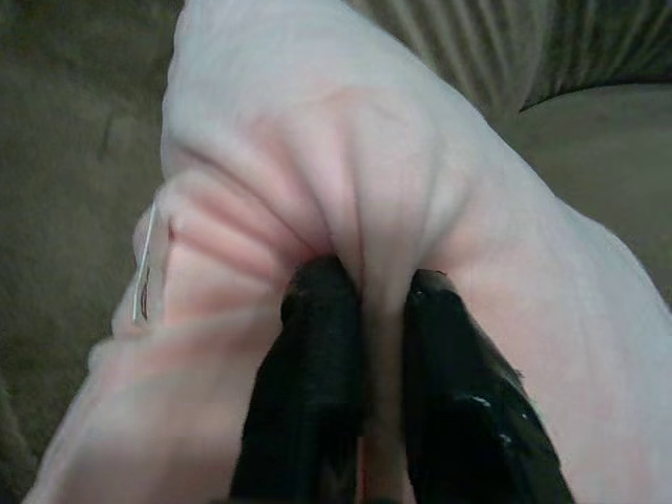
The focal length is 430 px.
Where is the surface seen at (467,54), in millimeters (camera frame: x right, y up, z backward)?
(112, 170, -367)

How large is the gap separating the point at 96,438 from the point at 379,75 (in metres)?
0.103

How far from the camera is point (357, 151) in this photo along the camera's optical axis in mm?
86

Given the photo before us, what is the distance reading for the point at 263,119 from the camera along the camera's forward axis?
4.04 inches

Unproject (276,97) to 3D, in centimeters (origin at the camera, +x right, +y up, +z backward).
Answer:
(-1.5, 3.8, -10.4)

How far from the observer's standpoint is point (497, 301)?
10.8cm

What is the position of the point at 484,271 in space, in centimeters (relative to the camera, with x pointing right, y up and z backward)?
(3.6, -0.5, -10.5)

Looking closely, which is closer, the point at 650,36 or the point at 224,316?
the point at 224,316

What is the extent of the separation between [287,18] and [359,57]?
0.121ft

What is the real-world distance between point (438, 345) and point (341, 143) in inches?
1.77

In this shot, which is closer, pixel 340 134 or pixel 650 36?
pixel 340 134

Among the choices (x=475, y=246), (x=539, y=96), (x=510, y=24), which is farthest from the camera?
(x=539, y=96)

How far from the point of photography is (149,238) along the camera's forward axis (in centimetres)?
11.1

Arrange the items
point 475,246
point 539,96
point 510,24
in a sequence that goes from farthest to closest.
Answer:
point 539,96, point 510,24, point 475,246

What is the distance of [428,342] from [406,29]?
0.317 metres

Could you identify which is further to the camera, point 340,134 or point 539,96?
point 539,96

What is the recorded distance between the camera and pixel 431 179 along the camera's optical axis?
0.287 feet

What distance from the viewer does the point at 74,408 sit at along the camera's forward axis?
99mm

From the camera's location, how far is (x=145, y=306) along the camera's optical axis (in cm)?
10.6

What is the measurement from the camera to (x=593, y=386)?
0.114 meters

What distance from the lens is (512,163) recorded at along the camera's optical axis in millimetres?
125

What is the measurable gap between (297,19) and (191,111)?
0.139 ft
